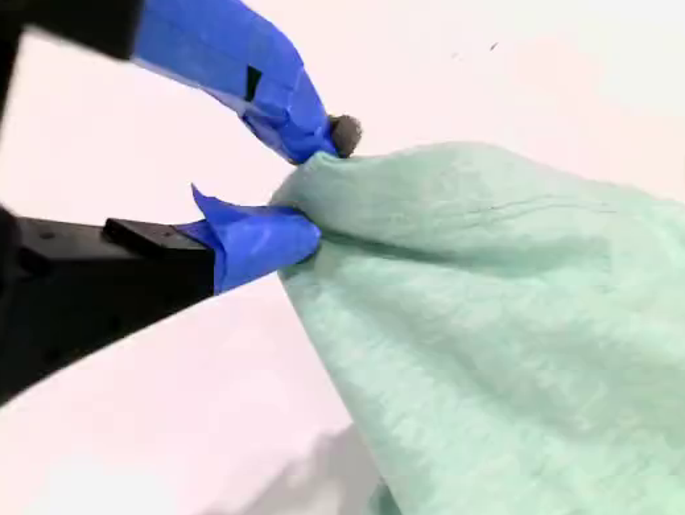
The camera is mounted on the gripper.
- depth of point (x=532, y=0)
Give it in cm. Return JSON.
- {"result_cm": 38.8}
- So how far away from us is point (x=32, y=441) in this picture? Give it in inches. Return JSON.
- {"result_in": 10.9}
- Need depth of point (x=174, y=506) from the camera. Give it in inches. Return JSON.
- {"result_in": 8.9}
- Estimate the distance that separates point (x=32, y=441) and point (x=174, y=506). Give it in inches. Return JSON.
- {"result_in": 3.6}
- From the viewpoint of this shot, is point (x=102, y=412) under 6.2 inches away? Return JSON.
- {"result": false}
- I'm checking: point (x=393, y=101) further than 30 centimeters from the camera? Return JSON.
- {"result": true}
